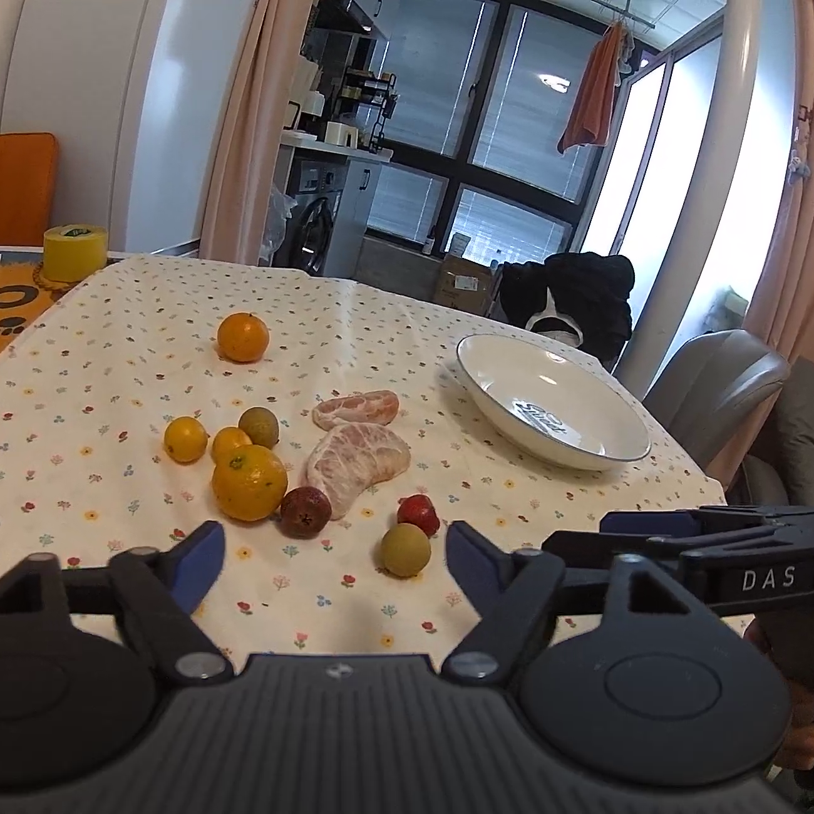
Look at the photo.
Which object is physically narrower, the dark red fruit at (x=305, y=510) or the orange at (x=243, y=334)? The dark red fruit
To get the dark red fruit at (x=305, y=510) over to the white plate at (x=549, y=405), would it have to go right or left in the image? Right
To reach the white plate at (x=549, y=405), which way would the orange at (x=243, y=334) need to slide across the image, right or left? Right
